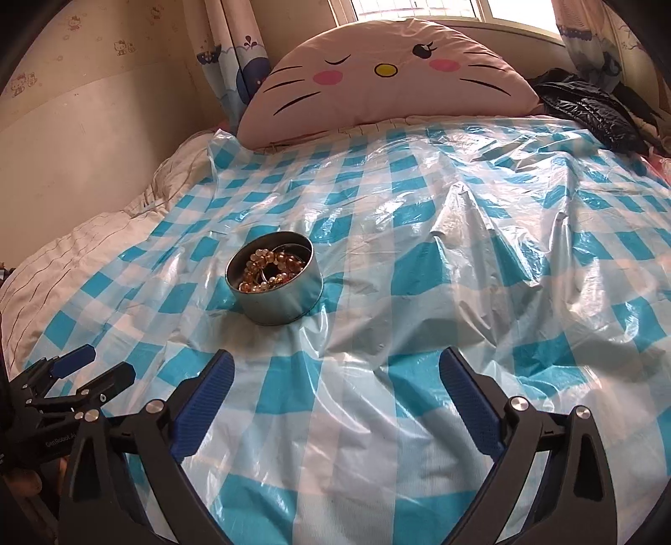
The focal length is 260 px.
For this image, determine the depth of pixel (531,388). ~13 cm
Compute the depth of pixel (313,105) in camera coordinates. ~72 cm
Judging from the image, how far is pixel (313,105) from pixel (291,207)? ~55 cm
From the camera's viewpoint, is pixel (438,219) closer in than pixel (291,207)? yes
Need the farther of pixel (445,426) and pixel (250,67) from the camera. pixel (250,67)
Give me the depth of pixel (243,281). ~27 cm
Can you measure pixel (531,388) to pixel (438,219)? ~20 cm
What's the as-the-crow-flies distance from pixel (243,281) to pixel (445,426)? ~24 cm
